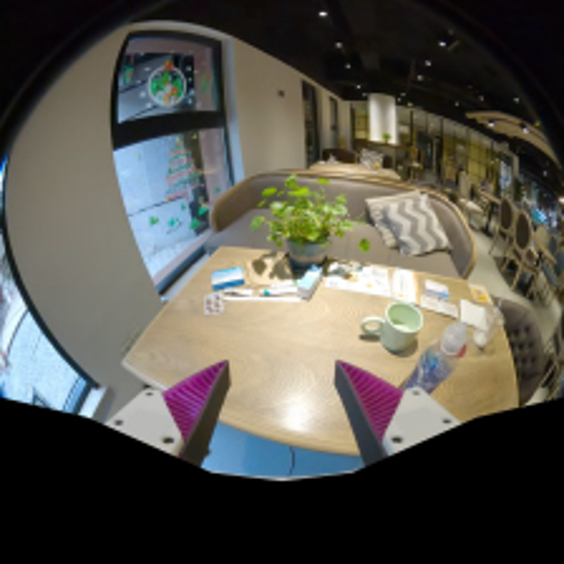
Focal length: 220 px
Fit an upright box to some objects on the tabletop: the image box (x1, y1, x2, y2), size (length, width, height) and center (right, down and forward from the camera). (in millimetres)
- light green mug: [360, 302, 423, 352], [154, 103, 78], [273, 112, 484] mm

